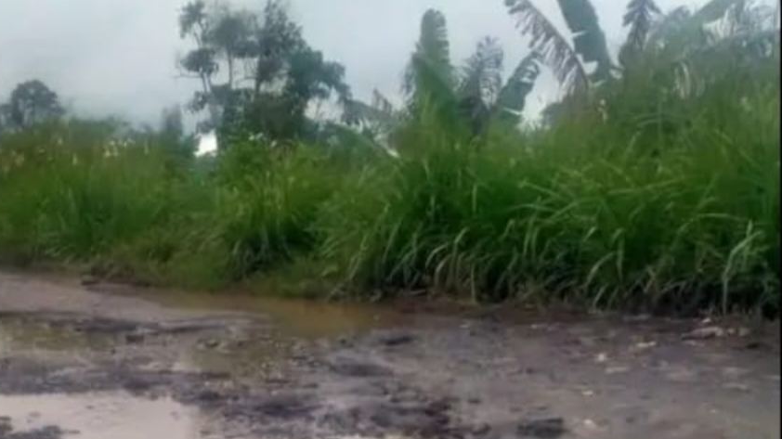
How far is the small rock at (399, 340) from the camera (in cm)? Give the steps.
Edges: (380, 342), (414, 337)
True size: about 22.6 cm
Apparent size = sqrt((414 - 380)^2 + (342 - 337)^2) = 34 px
Focal length: about 1460 px
Distance = focal length * true size / apparent size = 1460 * 22.6 / 34 = 970.5 cm
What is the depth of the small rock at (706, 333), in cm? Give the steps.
Edges: (683, 335), (724, 330)
True size: about 23.7 cm
Apparent size = sqrt((724 - 683)^2 + (335 - 330)^2) = 41 px
Distance = focal length * true size / apparent size = 1460 * 23.7 / 41 = 844.0 cm
